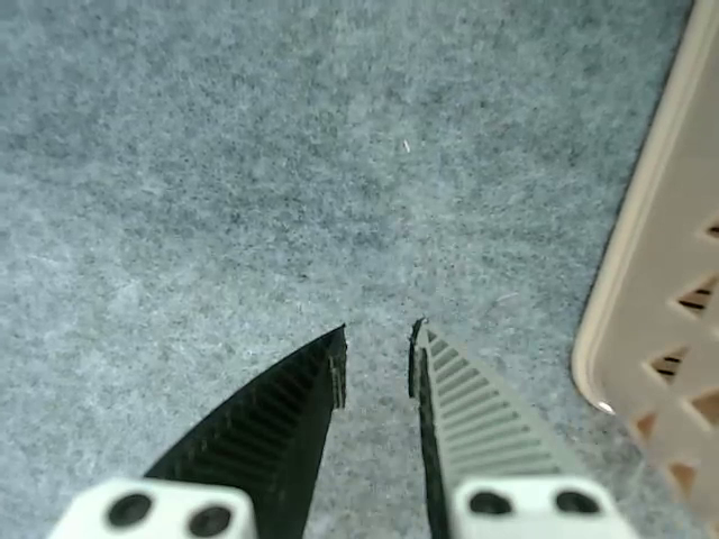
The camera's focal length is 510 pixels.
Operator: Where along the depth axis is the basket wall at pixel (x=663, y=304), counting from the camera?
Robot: 0.108 metres.
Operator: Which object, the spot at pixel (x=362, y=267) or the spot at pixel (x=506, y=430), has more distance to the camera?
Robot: The spot at pixel (x=362, y=267).
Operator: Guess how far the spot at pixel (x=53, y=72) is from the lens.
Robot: 0.123 metres.
